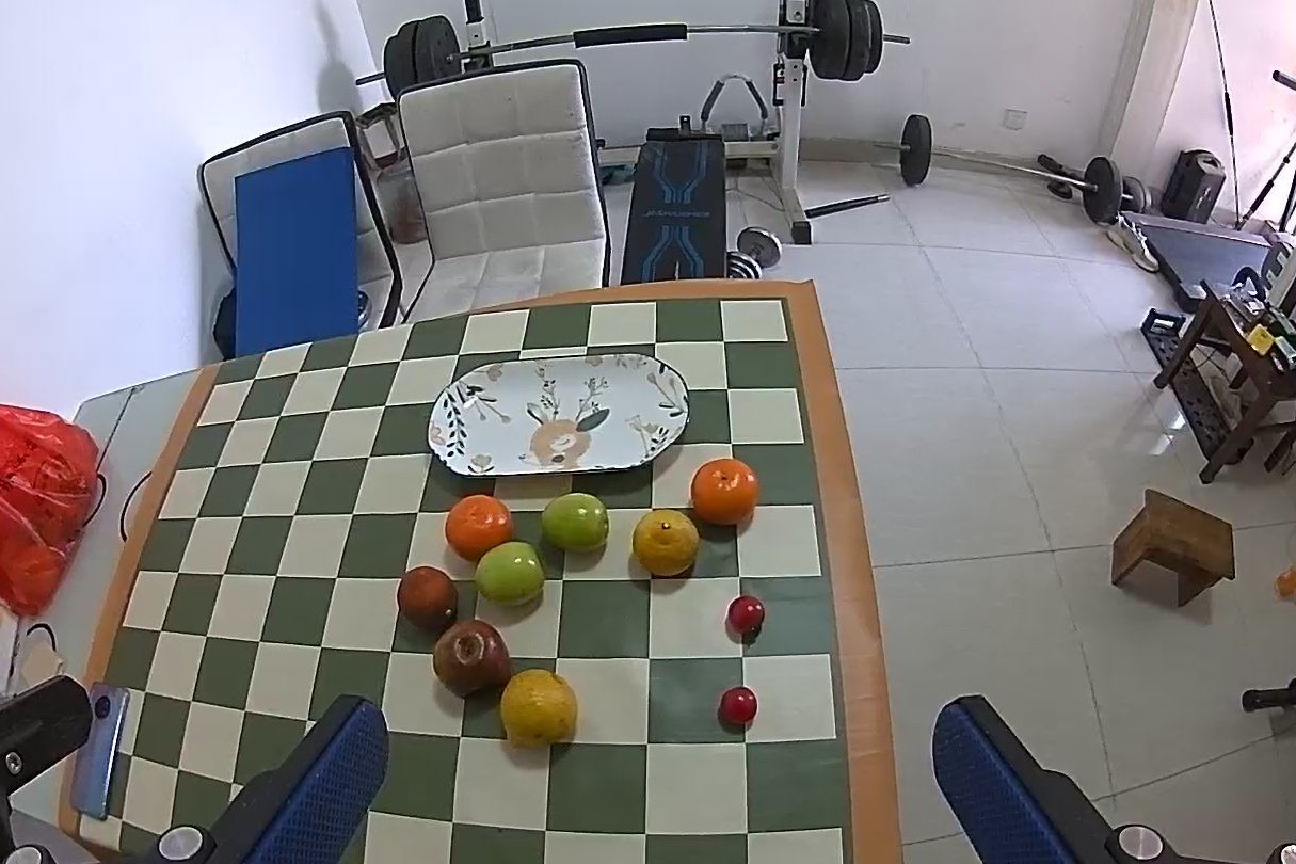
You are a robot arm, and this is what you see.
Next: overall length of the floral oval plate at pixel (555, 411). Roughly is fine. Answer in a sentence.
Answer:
In real life, the floral oval plate at pixel (555, 411) is about 11 in long.
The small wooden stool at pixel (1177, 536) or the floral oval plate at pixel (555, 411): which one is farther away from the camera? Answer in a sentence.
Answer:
In terms of distance to the camera, between the small wooden stool at pixel (1177, 536) and the floral oval plate at pixel (555, 411) the larger belongs to the small wooden stool.
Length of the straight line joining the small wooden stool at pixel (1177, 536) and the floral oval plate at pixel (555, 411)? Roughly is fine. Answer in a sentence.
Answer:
The real-world distance between the small wooden stool at pixel (1177, 536) and the floral oval plate at pixel (555, 411) is approximately 54 in.
